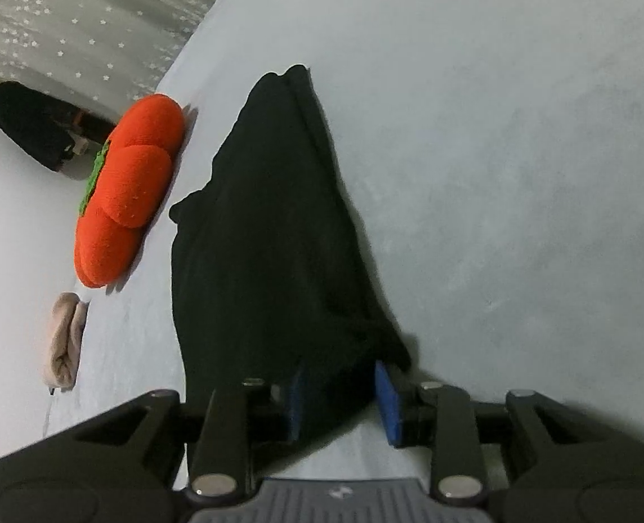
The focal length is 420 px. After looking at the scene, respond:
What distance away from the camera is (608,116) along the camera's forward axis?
124 millimetres

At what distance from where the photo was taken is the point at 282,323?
0.666ft

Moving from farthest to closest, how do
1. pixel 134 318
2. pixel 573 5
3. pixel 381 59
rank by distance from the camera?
1. pixel 134 318
2. pixel 381 59
3. pixel 573 5

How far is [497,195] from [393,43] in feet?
0.521

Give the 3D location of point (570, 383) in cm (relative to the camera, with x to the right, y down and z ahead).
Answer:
(7.7, 3.8, 11.1)

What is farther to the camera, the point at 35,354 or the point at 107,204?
the point at 35,354

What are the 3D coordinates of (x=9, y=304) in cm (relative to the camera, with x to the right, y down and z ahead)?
(-161.0, 21.5, 170.5)

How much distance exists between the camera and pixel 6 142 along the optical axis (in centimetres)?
212.2

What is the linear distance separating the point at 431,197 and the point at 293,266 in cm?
7.7

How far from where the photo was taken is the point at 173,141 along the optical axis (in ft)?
2.053

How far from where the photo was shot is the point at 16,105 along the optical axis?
199.4 centimetres

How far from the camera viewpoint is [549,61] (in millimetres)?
152

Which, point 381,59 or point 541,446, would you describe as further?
point 381,59

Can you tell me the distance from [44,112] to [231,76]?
2.304 meters

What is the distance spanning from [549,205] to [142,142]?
609 mm

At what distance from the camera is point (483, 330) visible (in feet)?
0.472

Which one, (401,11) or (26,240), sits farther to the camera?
(26,240)

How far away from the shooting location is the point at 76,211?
235.0 centimetres

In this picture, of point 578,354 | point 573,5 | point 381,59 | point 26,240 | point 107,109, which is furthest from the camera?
point 107,109

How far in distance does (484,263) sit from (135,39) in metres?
2.582

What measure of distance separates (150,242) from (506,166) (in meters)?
0.538

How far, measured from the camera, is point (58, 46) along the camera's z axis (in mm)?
1938

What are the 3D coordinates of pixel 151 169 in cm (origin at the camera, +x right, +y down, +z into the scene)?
(-25.4, -13.6, 57.7)
